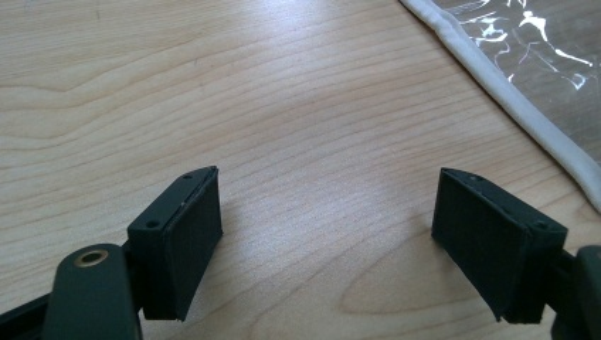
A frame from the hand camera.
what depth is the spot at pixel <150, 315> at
About 6.4 centimetres
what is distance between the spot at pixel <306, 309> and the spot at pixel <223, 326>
About 2.6 centimetres
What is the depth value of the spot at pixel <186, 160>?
About 11.8 centimetres
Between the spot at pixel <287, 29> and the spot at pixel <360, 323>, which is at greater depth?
The spot at pixel <287, 29>
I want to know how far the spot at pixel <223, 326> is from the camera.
About 9.2 centimetres
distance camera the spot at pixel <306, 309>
About 9.5 centimetres
